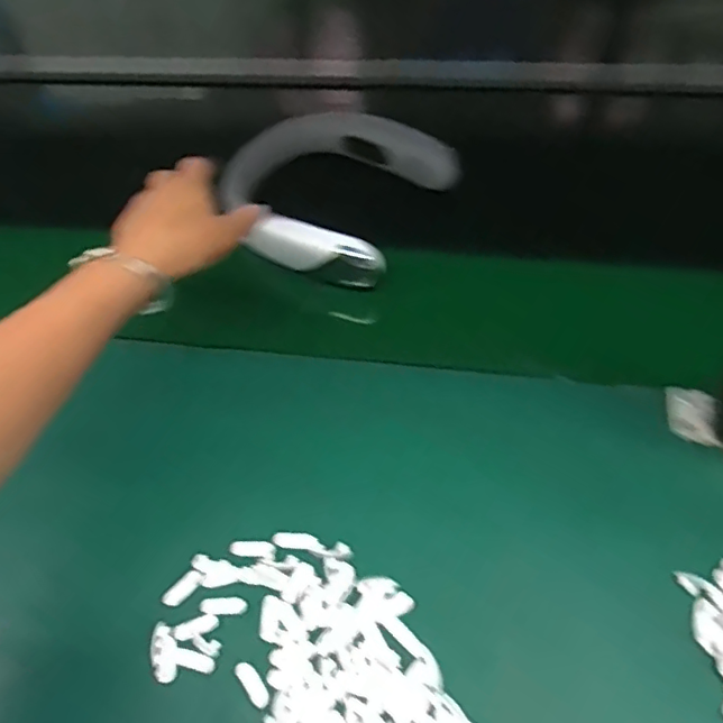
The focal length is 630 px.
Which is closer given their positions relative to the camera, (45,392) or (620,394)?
(45,392)

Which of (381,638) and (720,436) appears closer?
(381,638)

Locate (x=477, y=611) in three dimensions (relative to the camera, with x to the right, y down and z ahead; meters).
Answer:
(0.090, 0.193, 0.488)

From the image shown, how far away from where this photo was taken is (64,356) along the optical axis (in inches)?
14.98

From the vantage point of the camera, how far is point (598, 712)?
1.391 feet

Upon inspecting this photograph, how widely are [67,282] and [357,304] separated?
303 mm

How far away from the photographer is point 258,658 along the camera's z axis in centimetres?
41.0

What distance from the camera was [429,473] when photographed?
0.54 metres

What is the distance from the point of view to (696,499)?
45.6 centimetres

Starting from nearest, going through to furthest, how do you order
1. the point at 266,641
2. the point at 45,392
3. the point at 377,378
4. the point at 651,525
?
the point at 45,392
the point at 266,641
the point at 651,525
the point at 377,378

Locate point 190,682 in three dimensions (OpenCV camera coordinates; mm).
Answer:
(-111, 207, 407)

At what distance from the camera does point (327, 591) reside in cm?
43.0

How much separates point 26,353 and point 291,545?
21.6cm

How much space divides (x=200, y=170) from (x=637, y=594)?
1.494 ft

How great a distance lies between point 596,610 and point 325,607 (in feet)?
0.65

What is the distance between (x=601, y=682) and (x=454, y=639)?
10.7 cm

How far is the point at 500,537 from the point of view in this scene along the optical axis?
1.672 feet

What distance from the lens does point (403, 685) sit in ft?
1.29

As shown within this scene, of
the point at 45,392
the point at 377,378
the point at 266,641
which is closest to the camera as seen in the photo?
the point at 45,392

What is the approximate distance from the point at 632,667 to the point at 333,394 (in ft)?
0.99

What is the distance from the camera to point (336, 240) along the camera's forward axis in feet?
1.86

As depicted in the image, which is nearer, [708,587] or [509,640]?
[708,587]

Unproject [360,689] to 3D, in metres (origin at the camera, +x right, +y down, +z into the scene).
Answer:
(0.000, 0.205, 0.393)
